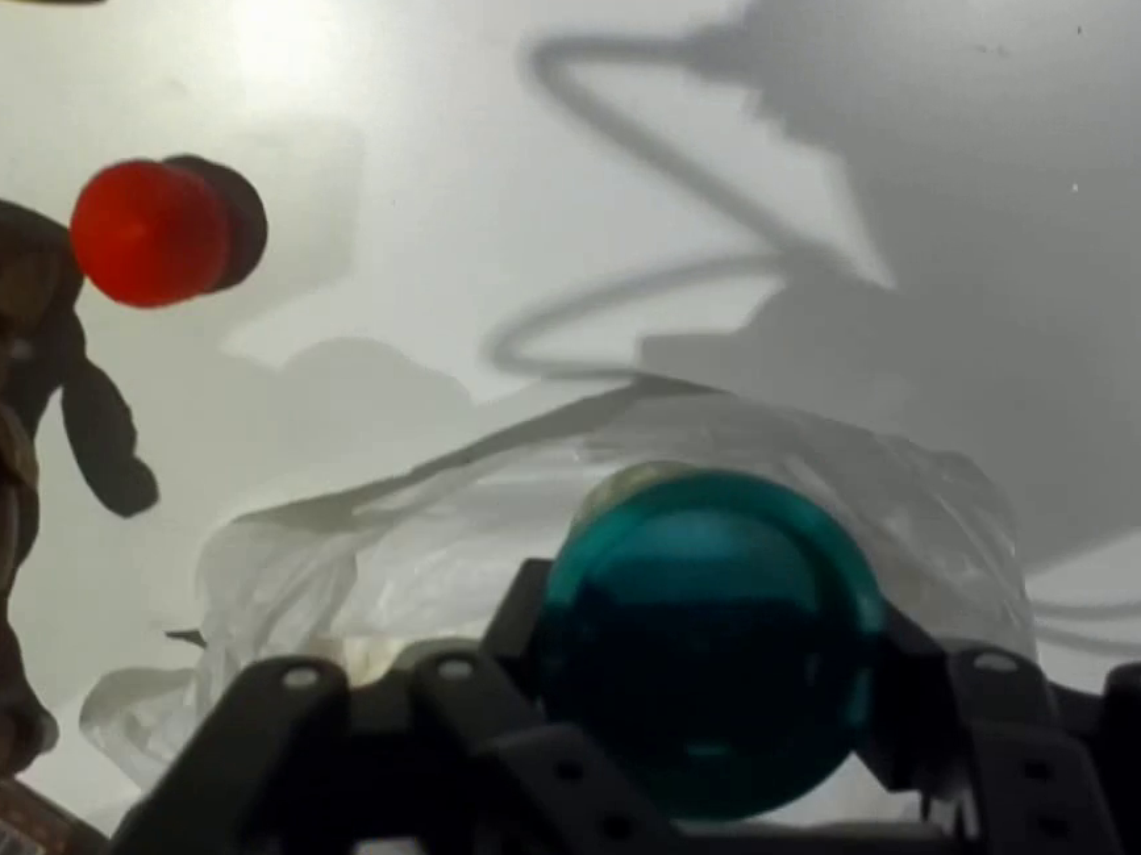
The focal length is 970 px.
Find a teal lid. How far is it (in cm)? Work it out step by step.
Pixel: (712, 616)
Endpoints: (580, 526), (852, 748)
Size in pixels = sqrt((852 - 580)**2 + (748 - 526)**2) = 351 px
Real size ~ 5.2 cm
Depth = focal length * real size / size in pixels = 970 * 5.2 / 351 = 14.4 cm
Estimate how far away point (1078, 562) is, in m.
0.349
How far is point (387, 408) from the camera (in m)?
0.334
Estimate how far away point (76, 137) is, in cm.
29.9
